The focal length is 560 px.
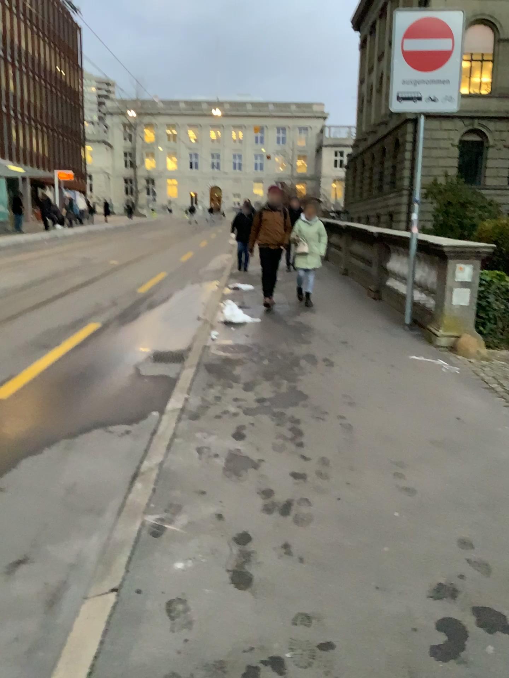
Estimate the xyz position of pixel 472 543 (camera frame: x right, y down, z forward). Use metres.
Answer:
(0.98, 0.94, 2.52)

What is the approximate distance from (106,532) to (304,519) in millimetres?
977

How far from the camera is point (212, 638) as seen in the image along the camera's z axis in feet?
6.56

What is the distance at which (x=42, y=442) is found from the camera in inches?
152

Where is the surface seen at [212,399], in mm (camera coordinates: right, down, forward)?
(-325, 538, 4441)

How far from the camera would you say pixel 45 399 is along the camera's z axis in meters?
4.59

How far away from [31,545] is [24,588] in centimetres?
30

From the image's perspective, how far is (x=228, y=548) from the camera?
99.3 inches

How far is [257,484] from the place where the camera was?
310 centimetres

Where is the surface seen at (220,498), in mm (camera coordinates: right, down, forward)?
(-175, 875, 2967)

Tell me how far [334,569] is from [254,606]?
1.31 feet

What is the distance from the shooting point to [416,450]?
3.49 metres

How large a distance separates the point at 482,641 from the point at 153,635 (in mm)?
1156

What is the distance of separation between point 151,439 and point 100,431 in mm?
434

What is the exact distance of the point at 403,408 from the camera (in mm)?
4203

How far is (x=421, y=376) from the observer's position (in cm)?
498

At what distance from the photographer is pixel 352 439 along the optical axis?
3.66 meters
